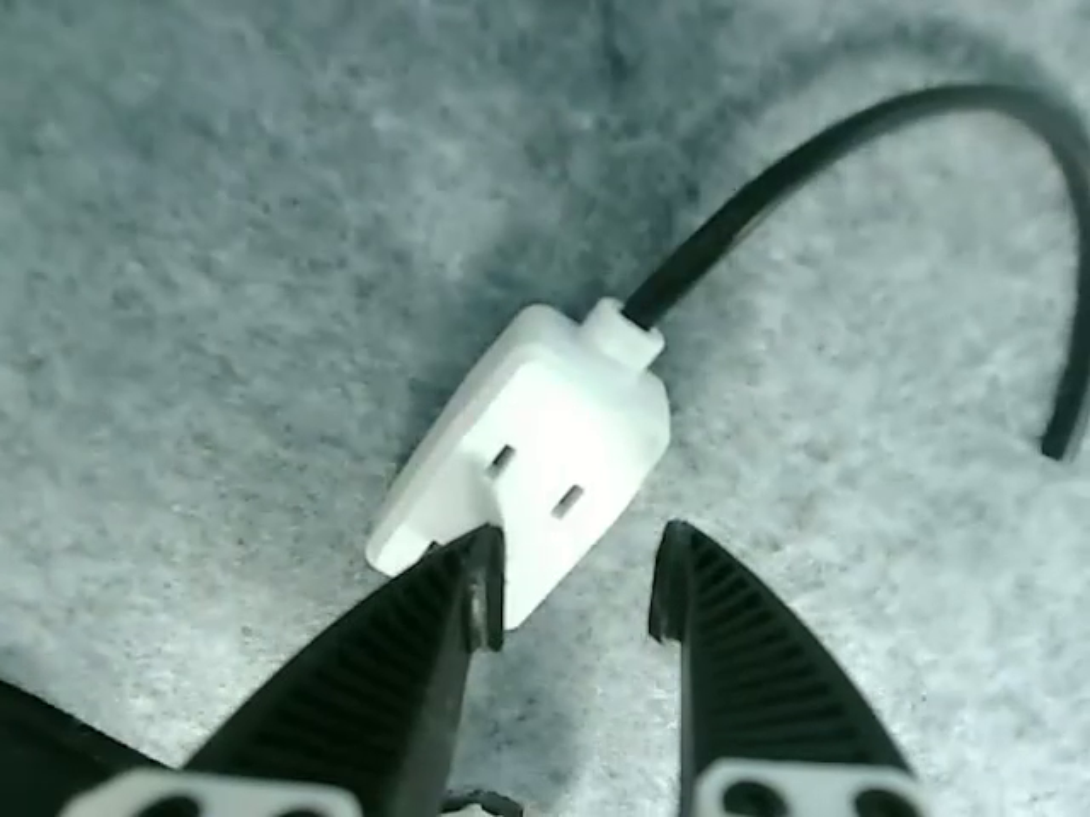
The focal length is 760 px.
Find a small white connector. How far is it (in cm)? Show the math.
Location: (547, 441)
Opposite edges: (450, 403), (617, 517)
Span in pixels = sqrt((617 - 450)^2 + (517 - 403)^2) = 202 px
True span: about 3.3 cm
Depth = focal length * true span / span in pixels = 760 * 3.3 / 202 = 12.4 cm
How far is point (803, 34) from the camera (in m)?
0.096
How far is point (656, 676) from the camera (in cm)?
15.8
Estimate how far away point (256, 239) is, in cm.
11.2
